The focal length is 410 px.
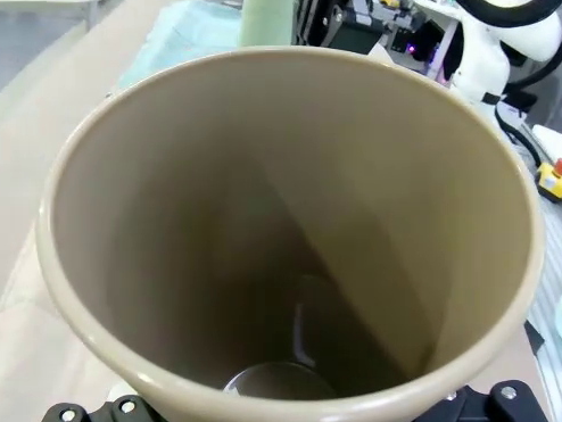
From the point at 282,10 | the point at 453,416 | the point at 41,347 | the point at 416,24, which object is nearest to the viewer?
the point at 453,416

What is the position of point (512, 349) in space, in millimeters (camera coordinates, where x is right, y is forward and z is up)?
(227, 345, -136)

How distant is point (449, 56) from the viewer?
249.8 centimetres

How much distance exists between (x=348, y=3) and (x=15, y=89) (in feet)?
7.891

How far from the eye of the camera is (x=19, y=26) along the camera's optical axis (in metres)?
2.564

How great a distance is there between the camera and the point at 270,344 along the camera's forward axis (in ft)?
0.572

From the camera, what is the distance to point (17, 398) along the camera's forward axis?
0.198 metres

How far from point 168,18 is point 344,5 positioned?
56.3cm

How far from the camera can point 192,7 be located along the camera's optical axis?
0.743m

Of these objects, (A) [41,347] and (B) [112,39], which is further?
(B) [112,39]

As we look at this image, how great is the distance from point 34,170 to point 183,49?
34.0 cm

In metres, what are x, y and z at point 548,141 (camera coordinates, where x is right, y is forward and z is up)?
(0.779, 1.013, 0.196)

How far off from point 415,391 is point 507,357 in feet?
1.197

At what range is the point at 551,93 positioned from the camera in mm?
2977

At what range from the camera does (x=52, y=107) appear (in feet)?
1.455

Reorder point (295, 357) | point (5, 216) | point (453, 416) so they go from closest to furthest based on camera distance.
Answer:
point (453, 416)
point (295, 357)
point (5, 216)

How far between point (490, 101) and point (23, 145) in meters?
0.850

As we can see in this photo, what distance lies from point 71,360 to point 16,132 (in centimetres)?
29.2

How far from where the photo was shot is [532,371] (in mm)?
329

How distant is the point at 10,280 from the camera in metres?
0.272

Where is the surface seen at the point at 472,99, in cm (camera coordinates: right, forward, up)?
(40.8, 79.2, 23.4)

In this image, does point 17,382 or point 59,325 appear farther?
point 59,325
